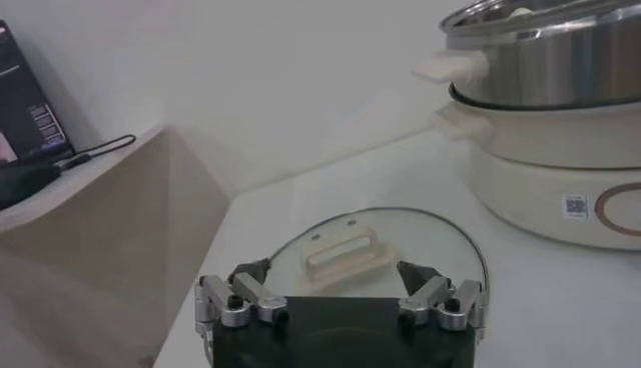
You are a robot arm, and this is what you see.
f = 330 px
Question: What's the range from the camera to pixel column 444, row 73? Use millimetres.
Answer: Approx. 297 mm.

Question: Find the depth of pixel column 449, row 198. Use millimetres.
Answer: Approx. 448 mm.

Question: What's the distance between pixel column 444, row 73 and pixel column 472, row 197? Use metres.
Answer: Approx. 0.199 m.

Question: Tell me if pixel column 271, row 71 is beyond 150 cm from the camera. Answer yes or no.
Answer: No.

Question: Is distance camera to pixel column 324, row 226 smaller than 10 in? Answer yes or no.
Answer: No.

